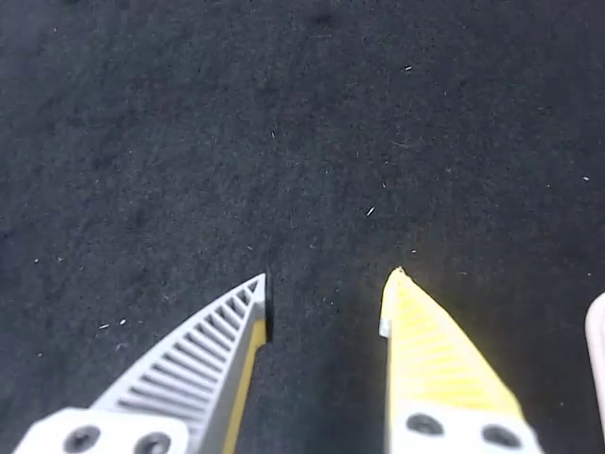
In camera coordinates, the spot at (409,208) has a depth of 19.1 centimetres.
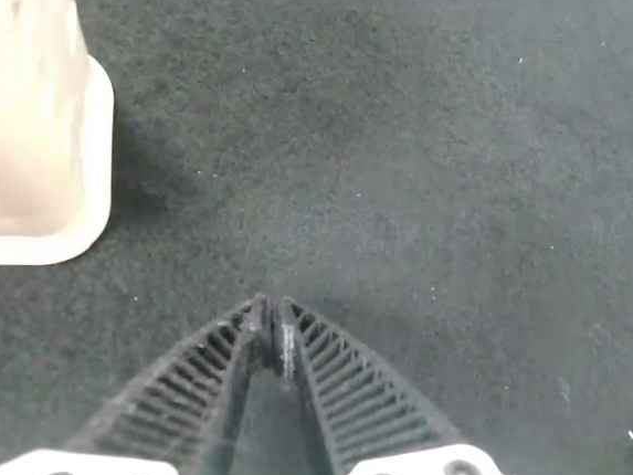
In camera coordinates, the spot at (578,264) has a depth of 21.1 centimetres.
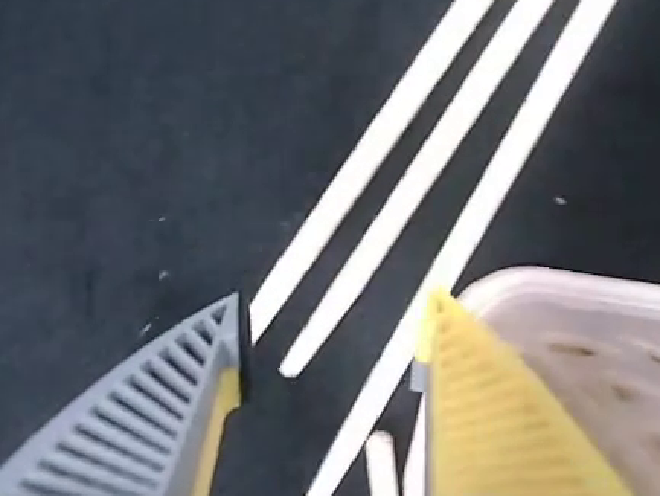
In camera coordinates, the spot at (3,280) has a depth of 15.1 centimetres.
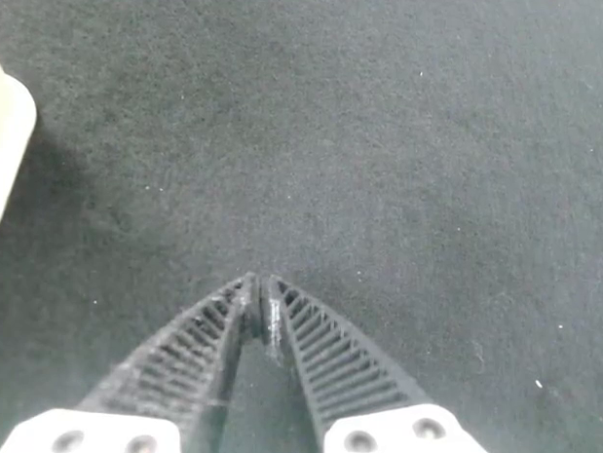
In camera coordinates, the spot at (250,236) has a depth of 18.6 centimetres.
